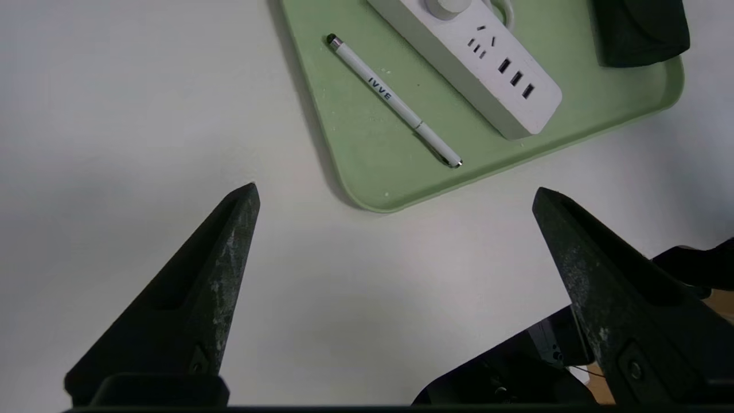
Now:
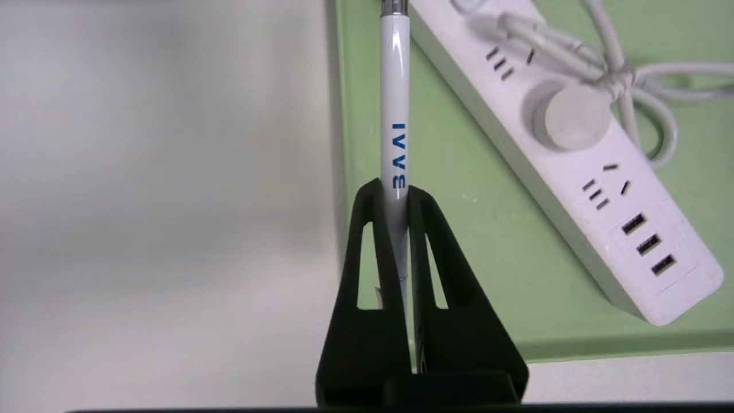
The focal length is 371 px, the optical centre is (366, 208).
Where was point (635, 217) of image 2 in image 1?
[504, 61]
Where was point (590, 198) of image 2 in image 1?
[474, 51]
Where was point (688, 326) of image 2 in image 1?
[552, 144]
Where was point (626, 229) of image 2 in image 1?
[501, 70]
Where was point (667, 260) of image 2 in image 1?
[529, 87]
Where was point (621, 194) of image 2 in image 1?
[492, 46]
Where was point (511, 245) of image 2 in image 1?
[430, 108]
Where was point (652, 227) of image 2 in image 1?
[515, 66]
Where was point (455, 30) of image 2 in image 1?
out of view
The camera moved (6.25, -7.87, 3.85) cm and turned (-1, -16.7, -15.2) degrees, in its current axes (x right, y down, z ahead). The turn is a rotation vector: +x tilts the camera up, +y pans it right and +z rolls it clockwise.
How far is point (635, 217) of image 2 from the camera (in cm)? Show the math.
Same point in image 1: (504, 61)
Lens distortion: small
Without the rotation = (504, 61) rotated by (1, 16.7, 15.2) degrees = (692, 90)
Parallax in y = 90 − 217 = -127 px
Pixels from centre = 90 − 208 = -118 px
Depth = (focal length × move down − pixels from centre × move ahead) ÷ parallax = (371 × (-7.87) − (-118) × 3.85) ÷ (-127) = (-2919.77 − (-454.3)) ÷ (-127) = -2465.47 ÷ (-127) = 19.4 cm
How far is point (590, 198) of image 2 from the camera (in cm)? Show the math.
Same point in image 1: (474, 51)
Lens distortion: small
Without the rotation = (474, 51) rotated by (1, 16.7, 15.2) degrees = (655, 73)
Parallax in y = 73 − 198 = -125 px
Pixels from centre = 73 − 208 = -135 px
Depth = (focal length × move down − pixels from centre × move ahead) ÷ parallax = (371 × (-7.87) − (-135) × 3.85) ÷ (-125) = (-2919.77 − (-519.75)) ÷ (-125) = -2400.02 ÷ (-125) = 19.2 cm
